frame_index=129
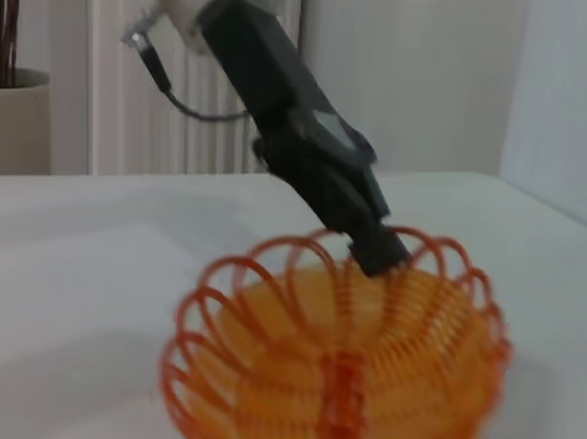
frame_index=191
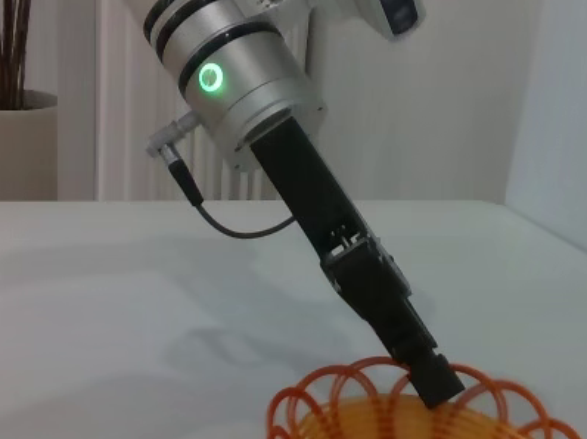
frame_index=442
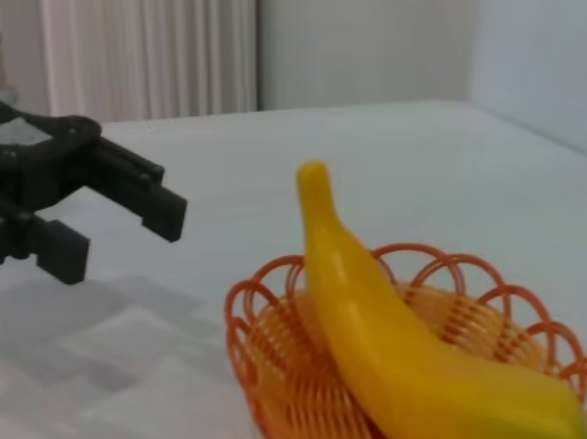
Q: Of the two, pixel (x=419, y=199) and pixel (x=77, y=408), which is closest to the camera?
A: pixel (x=77, y=408)
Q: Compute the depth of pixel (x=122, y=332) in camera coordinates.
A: approximately 0.43 meters
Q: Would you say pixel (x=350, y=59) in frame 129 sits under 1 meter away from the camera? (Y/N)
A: N
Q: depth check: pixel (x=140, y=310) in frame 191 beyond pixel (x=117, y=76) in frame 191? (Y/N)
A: N
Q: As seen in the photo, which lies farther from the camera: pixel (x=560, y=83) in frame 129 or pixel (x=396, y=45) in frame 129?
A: pixel (x=396, y=45) in frame 129
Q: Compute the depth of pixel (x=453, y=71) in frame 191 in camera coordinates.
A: approximately 1.27 meters
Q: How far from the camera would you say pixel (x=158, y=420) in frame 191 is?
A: approximately 0.44 meters
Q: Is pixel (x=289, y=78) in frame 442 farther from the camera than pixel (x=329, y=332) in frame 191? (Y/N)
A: Y
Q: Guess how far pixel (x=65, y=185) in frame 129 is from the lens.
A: approximately 0.75 meters
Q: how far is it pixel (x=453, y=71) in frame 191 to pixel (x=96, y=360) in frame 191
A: approximately 0.89 meters
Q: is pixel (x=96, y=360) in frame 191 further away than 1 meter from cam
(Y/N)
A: N
